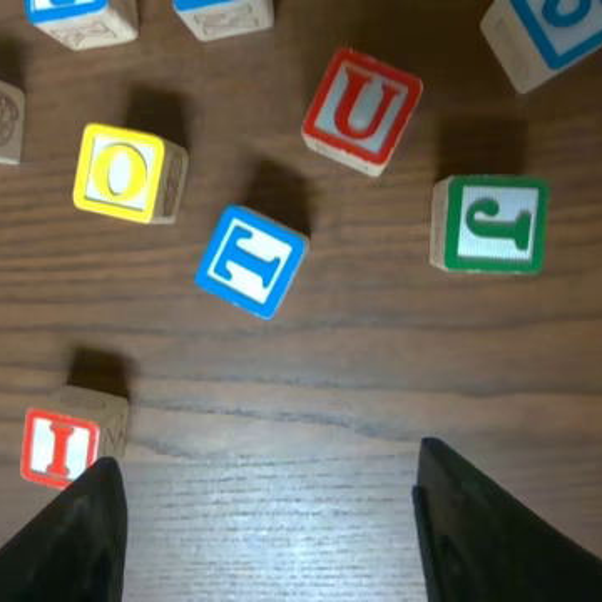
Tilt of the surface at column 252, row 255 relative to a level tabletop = 1 degree
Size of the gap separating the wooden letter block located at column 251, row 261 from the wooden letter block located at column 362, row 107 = 26mm
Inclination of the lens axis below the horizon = 81 degrees
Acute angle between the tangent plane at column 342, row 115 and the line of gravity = 89 degrees
